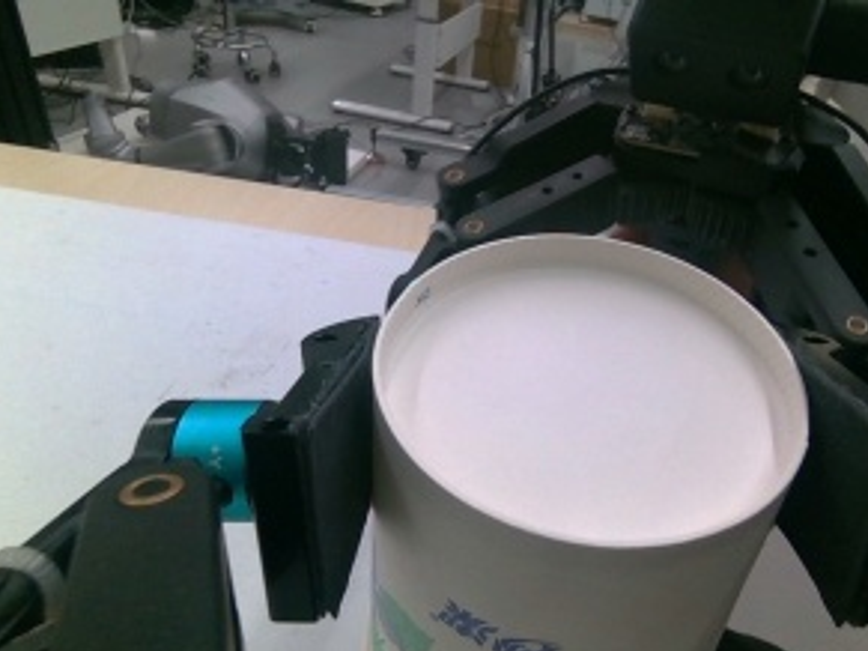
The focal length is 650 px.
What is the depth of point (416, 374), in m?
0.09
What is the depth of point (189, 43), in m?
3.06
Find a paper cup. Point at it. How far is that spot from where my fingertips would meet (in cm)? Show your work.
Where the fingertips would meet: pixel (559, 400), depth ≈ 11.4 cm
Paper cup: pixel (595, 407), depth ≈ 8.5 cm
Forward = object depth - fingertip depth = 8.5 - 11.4 = -2.9 cm
Right of the fingertips ≈ 0.2 cm
Down from the fingertips ≈ -0.1 cm
Straight-line distance = √(forward² + right² + down²) = √((-2.9)² + 0.2² + (-0.1)²) = 2.9 cm
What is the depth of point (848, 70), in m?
0.15
